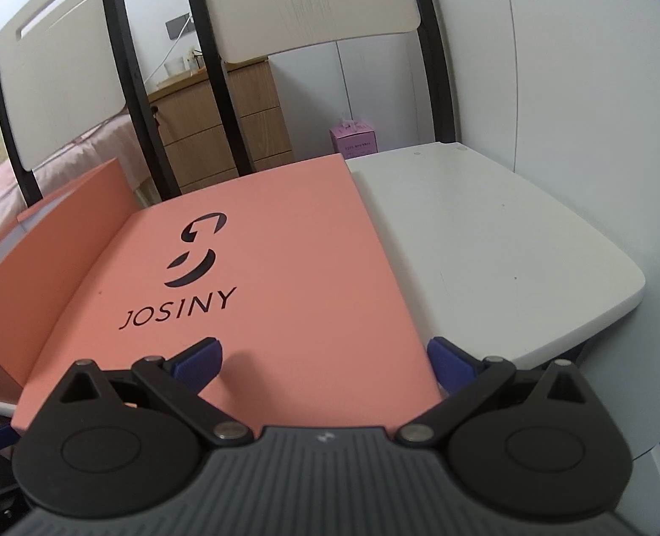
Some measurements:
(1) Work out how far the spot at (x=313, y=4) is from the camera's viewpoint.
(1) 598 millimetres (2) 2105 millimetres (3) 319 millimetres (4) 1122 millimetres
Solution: (3)
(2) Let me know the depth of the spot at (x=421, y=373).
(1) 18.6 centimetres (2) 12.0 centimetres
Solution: (2)
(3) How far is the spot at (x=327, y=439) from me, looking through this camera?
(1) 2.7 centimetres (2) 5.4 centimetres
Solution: (2)
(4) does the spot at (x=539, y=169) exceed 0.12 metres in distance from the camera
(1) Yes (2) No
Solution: (1)
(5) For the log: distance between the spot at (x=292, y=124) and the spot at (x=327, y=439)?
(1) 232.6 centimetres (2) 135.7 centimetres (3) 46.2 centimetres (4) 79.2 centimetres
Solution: (2)
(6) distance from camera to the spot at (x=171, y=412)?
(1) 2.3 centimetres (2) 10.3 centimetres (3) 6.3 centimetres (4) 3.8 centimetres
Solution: (3)
